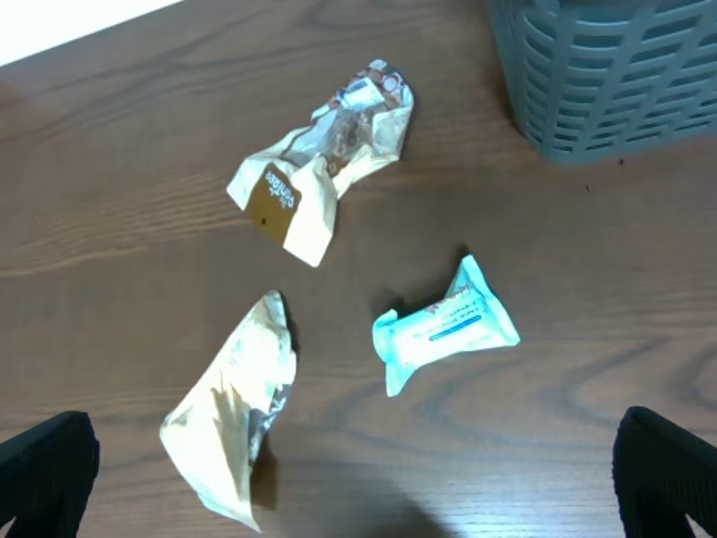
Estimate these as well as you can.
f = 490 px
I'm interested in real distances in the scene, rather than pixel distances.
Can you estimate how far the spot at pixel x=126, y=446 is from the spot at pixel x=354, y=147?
39.9 cm.

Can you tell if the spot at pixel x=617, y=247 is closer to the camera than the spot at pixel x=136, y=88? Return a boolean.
True

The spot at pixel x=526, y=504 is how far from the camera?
41.1 cm.

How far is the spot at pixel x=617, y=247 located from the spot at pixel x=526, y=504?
23.5 cm.

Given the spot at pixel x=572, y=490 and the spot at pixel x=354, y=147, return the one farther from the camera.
The spot at pixel x=354, y=147.

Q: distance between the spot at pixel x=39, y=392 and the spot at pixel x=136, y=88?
40.0 cm.

